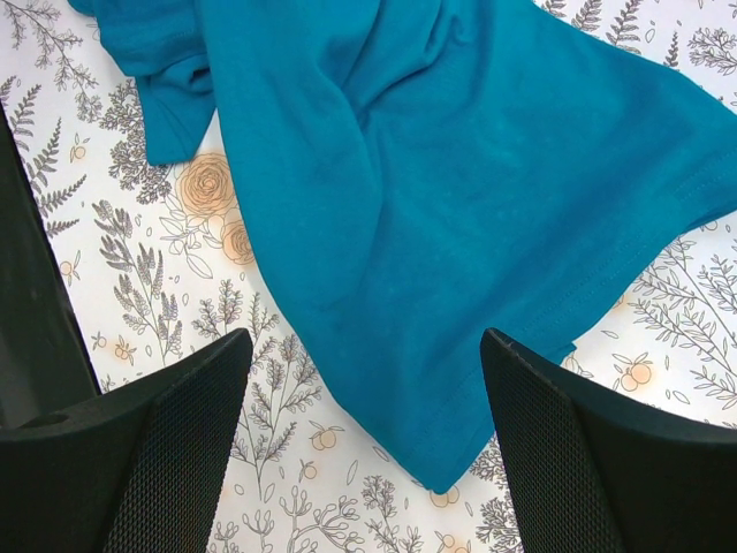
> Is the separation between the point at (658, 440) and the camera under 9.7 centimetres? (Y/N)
Y.
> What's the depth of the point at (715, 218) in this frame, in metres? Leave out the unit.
0.222
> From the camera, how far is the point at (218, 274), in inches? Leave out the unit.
10.3
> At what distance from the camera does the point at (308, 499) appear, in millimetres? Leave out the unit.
243
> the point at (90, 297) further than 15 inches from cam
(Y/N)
N.
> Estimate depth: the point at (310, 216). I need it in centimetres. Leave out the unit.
22.5
